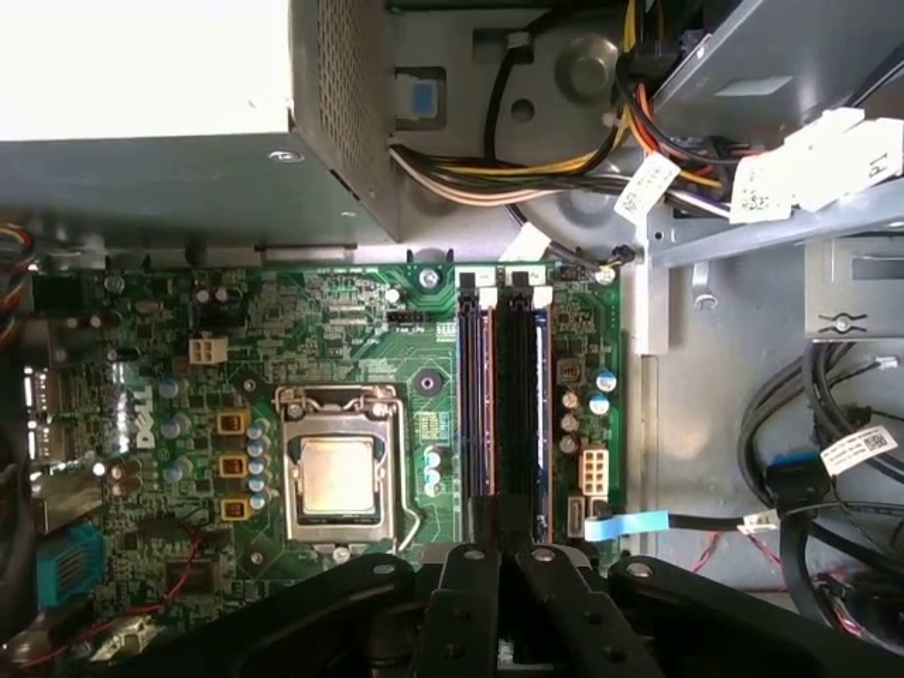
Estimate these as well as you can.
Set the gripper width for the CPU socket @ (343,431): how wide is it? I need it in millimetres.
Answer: Probably around 48 millimetres.
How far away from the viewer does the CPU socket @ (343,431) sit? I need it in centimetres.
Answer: 23 centimetres from the camera.
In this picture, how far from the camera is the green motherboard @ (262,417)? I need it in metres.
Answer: It's 0.24 metres away.
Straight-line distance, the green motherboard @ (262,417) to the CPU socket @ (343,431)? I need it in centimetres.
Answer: It's about 4 centimetres.
